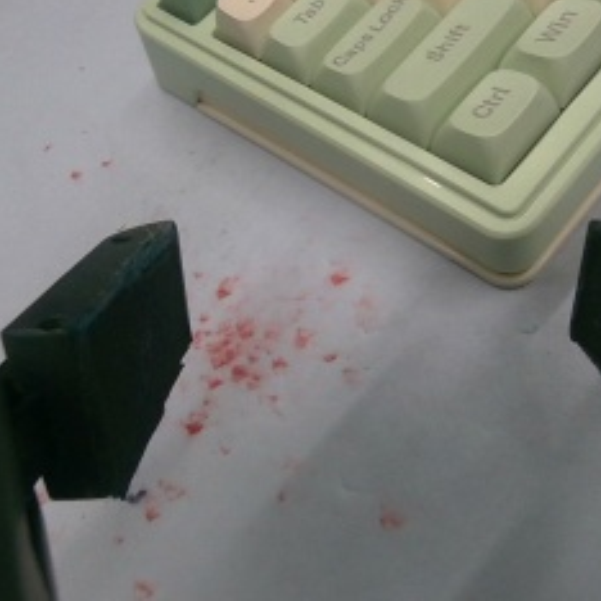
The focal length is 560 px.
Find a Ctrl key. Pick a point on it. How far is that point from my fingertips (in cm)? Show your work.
Where the fingertips would meet: at (377, 269), depth ≈ 10.8 cm
Ctrl key: at (509, 111), depth ≈ 11.2 cm
Ahead = object depth - fingertip depth = 11.2 - 10.8 = 0.4 cm
Right of the fingertips ≈ 2.7 cm
Down from the fingertips ≈ -3.2 cm
Distance = sqrt(ahead^2 + right^2 + down^2) = sqrt(0.4^2 + 2.7^2 + (-3.2)^2) = 4.2 cm
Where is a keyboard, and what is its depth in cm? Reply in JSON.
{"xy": [466, 101], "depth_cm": 11.7}
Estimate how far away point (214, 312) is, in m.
0.148
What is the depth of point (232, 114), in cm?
16.8
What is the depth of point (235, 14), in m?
0.144
